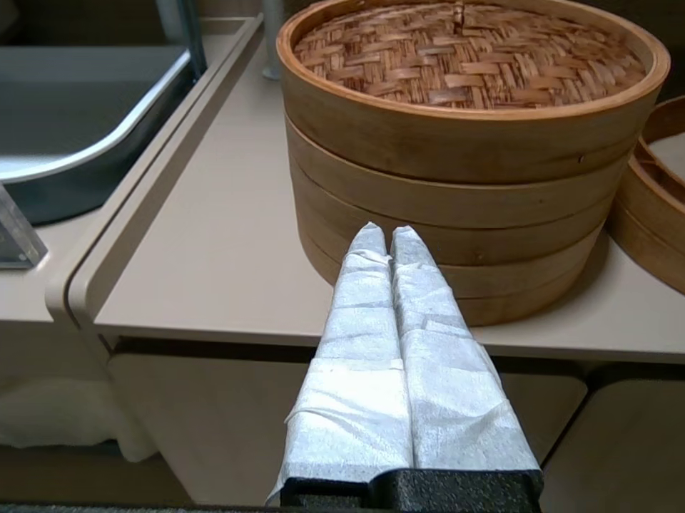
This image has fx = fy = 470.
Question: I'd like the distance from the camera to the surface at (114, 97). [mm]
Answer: roughly 610 millimetres

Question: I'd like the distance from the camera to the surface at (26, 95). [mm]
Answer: roughly 623 millimetres

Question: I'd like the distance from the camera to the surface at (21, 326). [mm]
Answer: roughly 365 millimetres

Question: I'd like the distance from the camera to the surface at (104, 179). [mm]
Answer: roughly 445 millimetres

